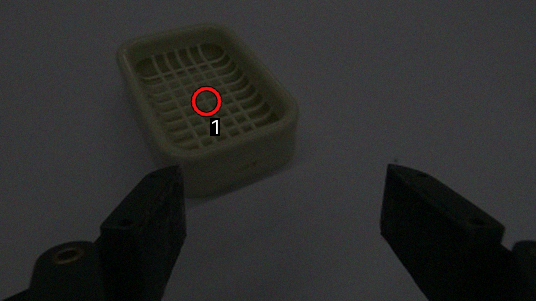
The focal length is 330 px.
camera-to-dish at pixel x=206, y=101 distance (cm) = 20.8
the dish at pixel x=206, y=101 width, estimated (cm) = 8.4
